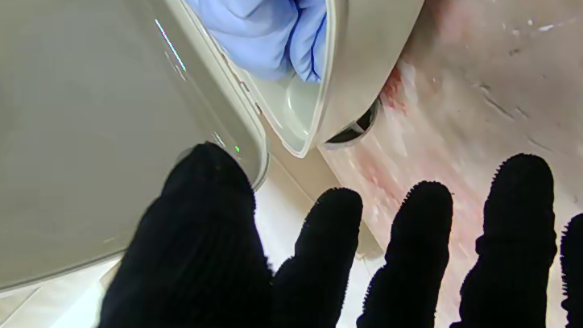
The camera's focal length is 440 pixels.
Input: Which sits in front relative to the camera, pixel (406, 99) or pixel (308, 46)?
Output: pixel (308, 46)
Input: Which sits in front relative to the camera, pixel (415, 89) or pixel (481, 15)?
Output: pixel (481, 15)
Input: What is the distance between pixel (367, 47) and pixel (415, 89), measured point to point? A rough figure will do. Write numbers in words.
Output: eight centimetres
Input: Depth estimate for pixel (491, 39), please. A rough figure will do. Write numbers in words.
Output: seventeen centimetres
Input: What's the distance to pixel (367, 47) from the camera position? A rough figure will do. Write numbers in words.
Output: sixteen centimetres
